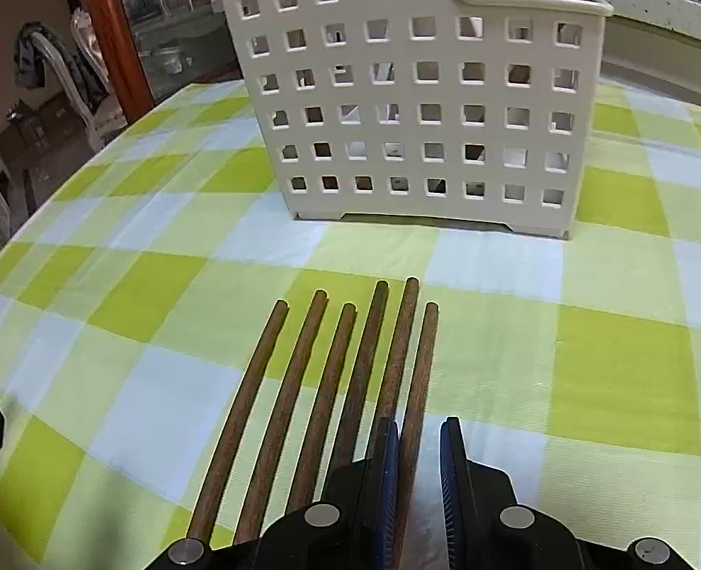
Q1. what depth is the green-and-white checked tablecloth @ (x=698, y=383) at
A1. 118 millimeters, roughly.

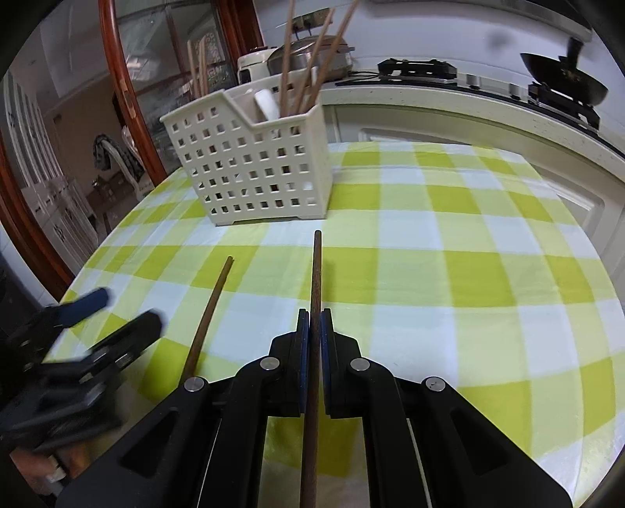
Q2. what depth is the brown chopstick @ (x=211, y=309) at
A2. 184 millimeters, roughly.

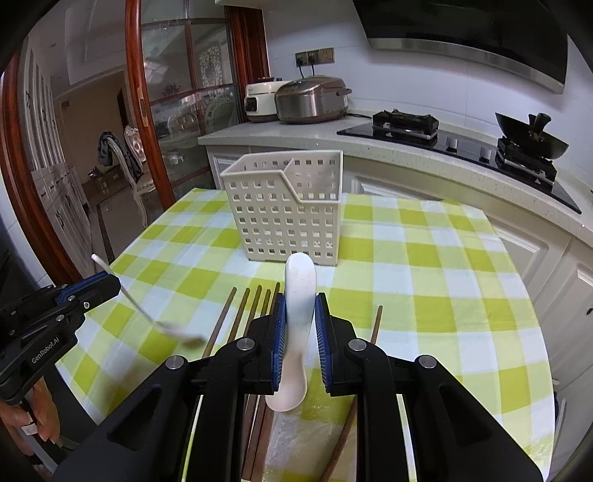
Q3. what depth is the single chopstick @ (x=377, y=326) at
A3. 242 millimeters, roughly.

